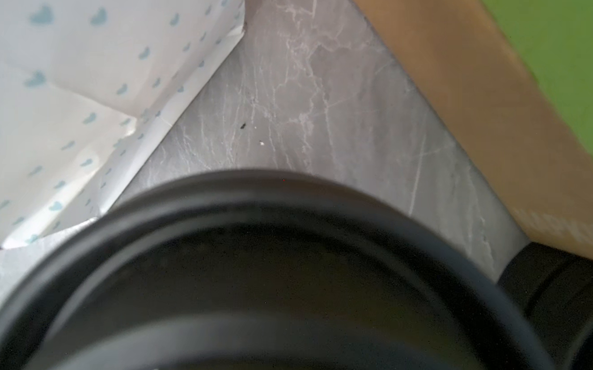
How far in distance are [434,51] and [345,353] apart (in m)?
0.121

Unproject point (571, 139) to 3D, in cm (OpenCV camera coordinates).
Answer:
(8.7, -1.5, 11.0)

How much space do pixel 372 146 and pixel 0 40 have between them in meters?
0.145

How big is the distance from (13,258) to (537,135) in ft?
0.776

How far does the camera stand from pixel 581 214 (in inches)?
5.10

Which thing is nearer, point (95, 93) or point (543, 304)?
point (95, 93)

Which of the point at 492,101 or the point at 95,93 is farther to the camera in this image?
the point at 492,101

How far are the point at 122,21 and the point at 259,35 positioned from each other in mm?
96

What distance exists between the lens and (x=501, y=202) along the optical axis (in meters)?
0.168

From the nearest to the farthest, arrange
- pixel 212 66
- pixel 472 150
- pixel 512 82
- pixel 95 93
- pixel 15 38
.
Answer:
1. pixel 15 38
2. pixel 95 93
3. pixel 512 82
4. pixel 212 66
5. pixel 472 150

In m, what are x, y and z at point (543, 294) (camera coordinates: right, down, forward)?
(0.104, 0.043, 0.151)

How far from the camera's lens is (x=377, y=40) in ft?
0.501

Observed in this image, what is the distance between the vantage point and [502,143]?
137 mm

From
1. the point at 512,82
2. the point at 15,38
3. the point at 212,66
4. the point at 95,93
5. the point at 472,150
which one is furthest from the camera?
the point at 472,150

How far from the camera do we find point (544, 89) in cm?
10.8

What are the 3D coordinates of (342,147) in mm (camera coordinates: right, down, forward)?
(22, -18, 155)

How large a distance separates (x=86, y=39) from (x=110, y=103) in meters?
0.025

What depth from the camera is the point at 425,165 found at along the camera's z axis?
0.531 ft

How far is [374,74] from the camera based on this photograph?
0.506ft

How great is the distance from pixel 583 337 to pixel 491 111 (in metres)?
0.084

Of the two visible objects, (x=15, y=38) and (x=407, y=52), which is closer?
(x=15, y=38)

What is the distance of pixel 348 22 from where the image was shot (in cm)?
15.0

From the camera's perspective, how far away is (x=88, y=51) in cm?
5.6
